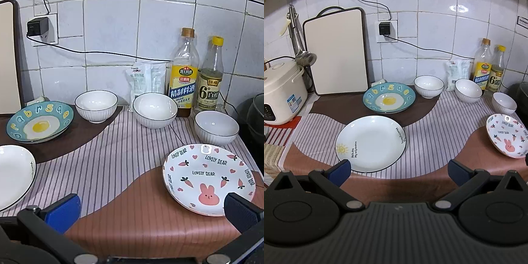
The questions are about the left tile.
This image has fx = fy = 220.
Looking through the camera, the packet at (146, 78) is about 650mm away.
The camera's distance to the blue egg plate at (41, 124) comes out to 616mm.
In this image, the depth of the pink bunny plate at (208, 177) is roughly 465mm.
